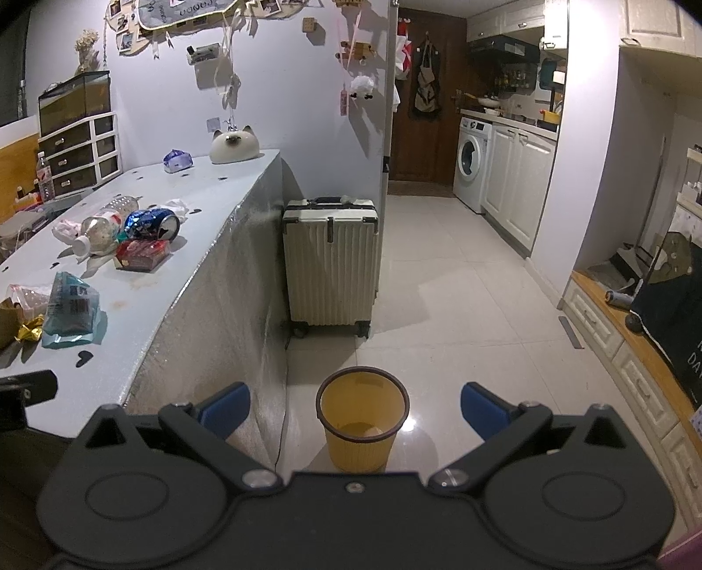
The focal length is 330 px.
Input: Which one is farther, camera-wise: pixel (x=363, y=201) or the round yellow plastic wastebasket located at (x=362, y=423)?
Output: pixel (x=363, y=201)
Input: Taking depth into account, what's the distance between pixel (x=464, y=108) and the round yellow plastic wastebasket located at (x=362, y=423)? Measure in cm.
Output: 311.8
Input: what is distance of pixel (x=464, y=108) to the camera
Measure in cm.
Output: 275.2
Input: Between pixel (x=507, y=520) and pixel (x=529, y=107), which is nearer the lens?
Output: pixel (x=507, y=520)
Input: Which is farther from the spot the photo was taken from, pixel (x=480, y=254) or pixel (x=140, y=131)?
Output: pixel (x=480, y=254)
Input: What is the distance between the camera and pixel (x=276, y=364)? Measure in cm.
Output: 101.9
Input: How long would a straight line from pixel (x=276, y=364) to pixel (x=363, y=201) be? Measure in cm.
Output: 68.8
